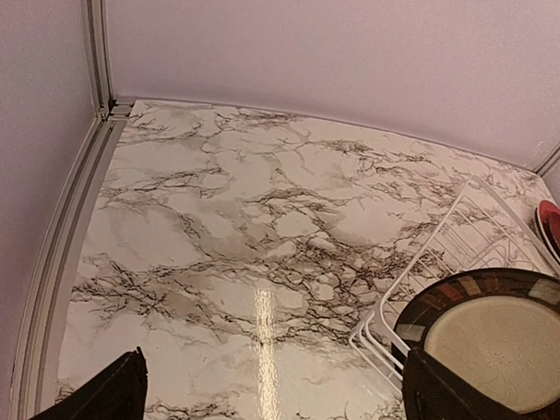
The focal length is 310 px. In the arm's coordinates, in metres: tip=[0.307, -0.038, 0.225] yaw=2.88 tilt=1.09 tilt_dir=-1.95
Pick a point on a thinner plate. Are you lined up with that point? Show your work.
Thinner plate: at (487, 321)
Where the gripper would land if lowered straight down: (226, 397)
Gap right in the image ≈ 0.202 m
Gap up in the image ≈ 0.035 m
Image right, in the arm's axes = (cos(yaw), sin(yaw)) = (cos(2.88), sin(2.88)) = (-0.966, 0.259)
Image up, in the arm's axes = (-sin(yaw), cos(yaw)) = (-0.259, -0.966)
Move = gap right * image right + gap up * image up = 0.202 * (-0.966, 0.259) + 0.035 * (-0.259, -0.966) = (-0.204, 0.019) m
New position = tip + move = (0.307, -0.038) + (-0.204, 0.019) = (0.103, -0.019) m
Distance to move = sqrt((-0.204)^2 + 0.019^2) = 0.205 m
Lined up (within 0.02 m)? 0.205 >= 0.02, so no
